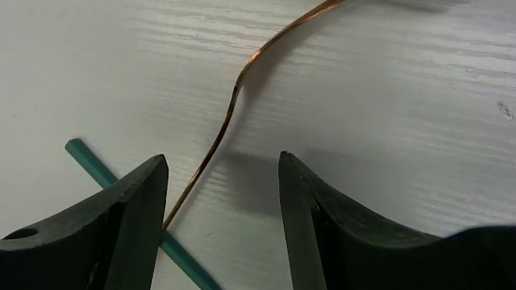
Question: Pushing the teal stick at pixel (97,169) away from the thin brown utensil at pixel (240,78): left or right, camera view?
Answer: left

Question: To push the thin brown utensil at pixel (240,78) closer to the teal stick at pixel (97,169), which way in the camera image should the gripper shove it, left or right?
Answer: left

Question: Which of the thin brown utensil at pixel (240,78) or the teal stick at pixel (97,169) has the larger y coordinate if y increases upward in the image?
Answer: the thin brown utensil

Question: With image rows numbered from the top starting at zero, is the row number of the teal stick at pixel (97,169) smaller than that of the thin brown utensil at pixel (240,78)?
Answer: no

